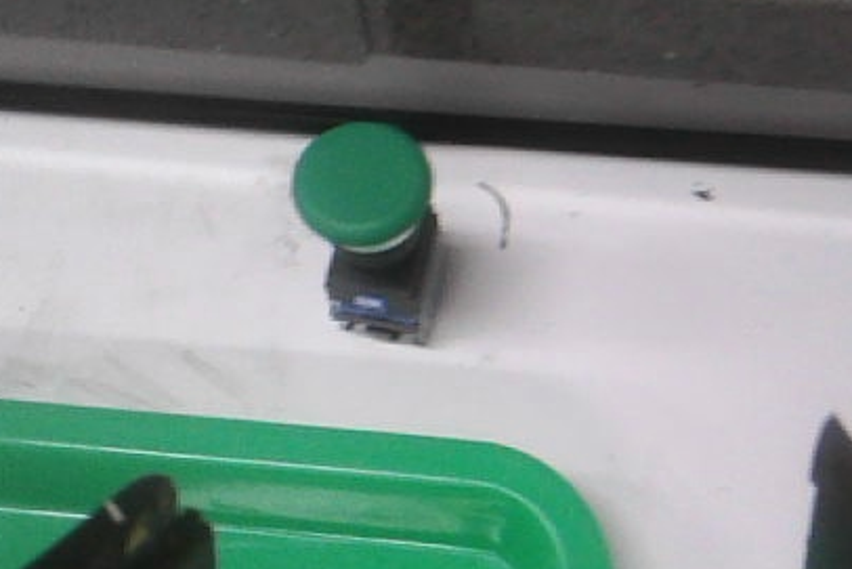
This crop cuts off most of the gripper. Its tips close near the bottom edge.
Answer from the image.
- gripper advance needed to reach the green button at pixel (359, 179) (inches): 6.6
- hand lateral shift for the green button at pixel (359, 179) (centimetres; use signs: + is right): -3.7
